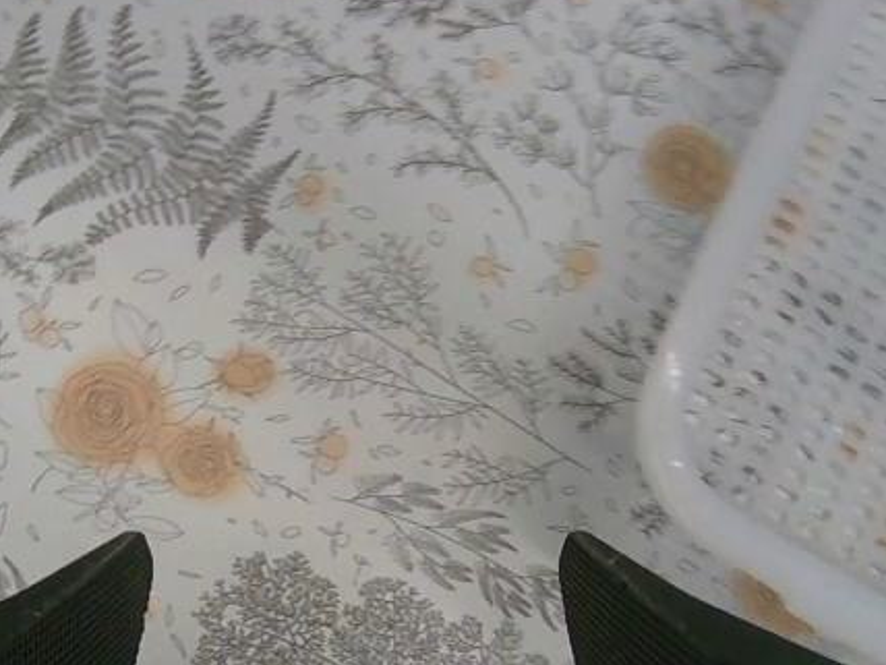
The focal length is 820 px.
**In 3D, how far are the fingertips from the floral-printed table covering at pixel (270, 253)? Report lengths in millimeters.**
About 209 mm.

